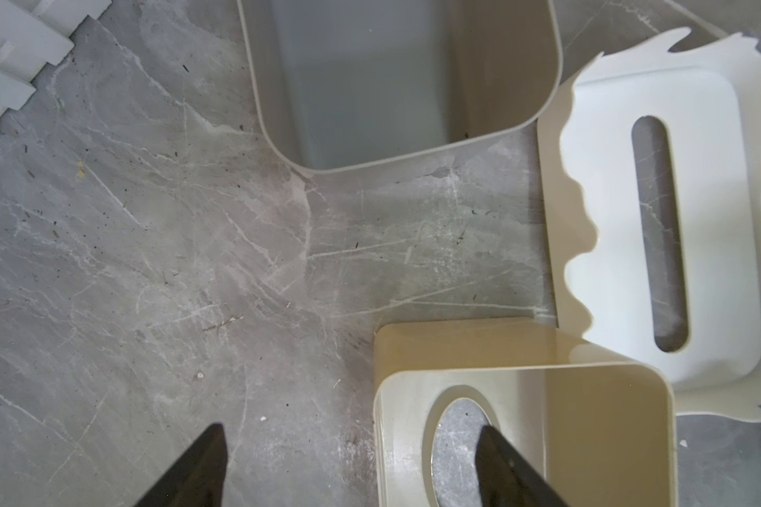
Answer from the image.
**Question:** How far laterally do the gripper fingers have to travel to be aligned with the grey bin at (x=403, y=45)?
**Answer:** I'd say 1.5 in right.

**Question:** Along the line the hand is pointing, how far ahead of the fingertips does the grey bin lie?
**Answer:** The grey bin is 7.5 in ahead.

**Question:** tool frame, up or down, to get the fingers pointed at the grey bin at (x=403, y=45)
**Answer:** You'd move up.

